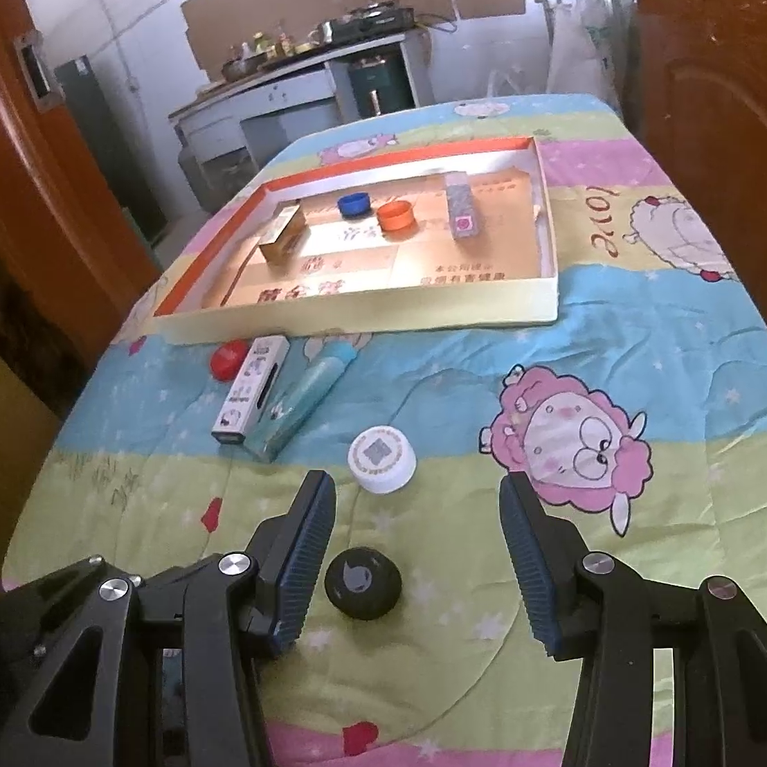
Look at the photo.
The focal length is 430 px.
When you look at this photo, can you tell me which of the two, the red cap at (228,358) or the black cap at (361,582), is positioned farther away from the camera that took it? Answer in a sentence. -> In terms of distance to the camera, between the red cap at (228,358) and the black cap at (361,582) the larger belongs to the red cap.
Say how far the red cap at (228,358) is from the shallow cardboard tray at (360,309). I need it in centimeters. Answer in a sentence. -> The actual distance between the red cap at (228,358) and the shallow cardboard tray at (360,309) is close to 9.8 centimeters.
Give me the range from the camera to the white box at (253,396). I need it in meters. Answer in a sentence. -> The depth of the white box at (253,396) is 0.237 meters.
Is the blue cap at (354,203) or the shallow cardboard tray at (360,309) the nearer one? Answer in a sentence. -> Of the two, the blue cap at (354,203) and the shallow cardboard tray at (360,309), the one nearest the camera is the shallow cardboard tray.
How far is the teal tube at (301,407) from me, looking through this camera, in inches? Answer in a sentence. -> The depth of the teal tube at (301,407) is 8.9 inches.
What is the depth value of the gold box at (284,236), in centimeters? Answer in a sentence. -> The camera is separated from the gold box at (284,236) by 34.8 centimeters.
